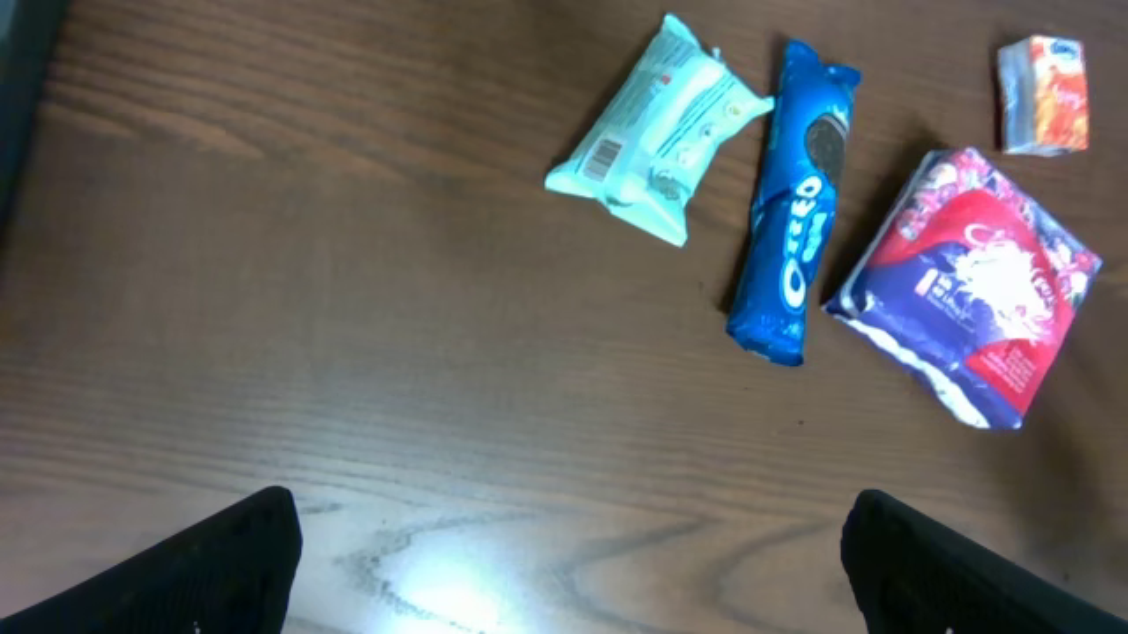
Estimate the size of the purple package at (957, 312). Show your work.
Actual size ~ 12.4 cm
Opposite edges: (916, 375), (1032, 201)
Size in the image = sqrt((1032 - 916)**2 + (375 - 201)**2) = 209 px
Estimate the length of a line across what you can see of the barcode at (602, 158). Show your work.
Actual size ~ 2.4 cm
Opposite edges: (591, 179), (612, 140)
Size in the image = sqrt((612 - 591)**2 + (179 - 140)**2) = 44 px
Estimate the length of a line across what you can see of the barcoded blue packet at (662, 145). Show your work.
Actual size ~ 10.4 cm
Opposite edges: (611, 214), (723, 65)
Size in the image = sqrt((723 - 611)**2 + (214 - 65)**2) = 186 px
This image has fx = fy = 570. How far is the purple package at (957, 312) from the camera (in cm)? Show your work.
Distance from the camera = focal length * actual size / size in the image = 570 * 12.4 / 209 = 33.8 cm
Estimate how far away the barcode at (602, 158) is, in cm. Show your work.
Distance from the camera = focal length * actual size / size in the image = 570 * 2.4 / 44 = 31.1 cm
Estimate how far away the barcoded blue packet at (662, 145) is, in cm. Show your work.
Distance from the camera = focal length * actual size / size in the image = 570 * 10.4 / 186 = 31.9 cm
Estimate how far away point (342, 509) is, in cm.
31.2
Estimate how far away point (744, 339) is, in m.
0.331
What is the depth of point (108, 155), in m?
0.288
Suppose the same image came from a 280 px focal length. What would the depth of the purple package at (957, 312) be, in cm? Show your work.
Distance from the camera = focal length * actual size / size in the image = 280 * 12.4 / 209 = 16.6 cm
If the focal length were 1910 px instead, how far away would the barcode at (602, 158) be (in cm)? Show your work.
Distance from the camera = focal length * actual size / size in the image = 1910 * 2.4 / 44 = 104.2 cm
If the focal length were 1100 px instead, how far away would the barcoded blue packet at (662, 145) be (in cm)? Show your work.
Distance from the camera = focal length * actual size / size in the image = 1100 * 10.4 / 186 = 61.5 cm
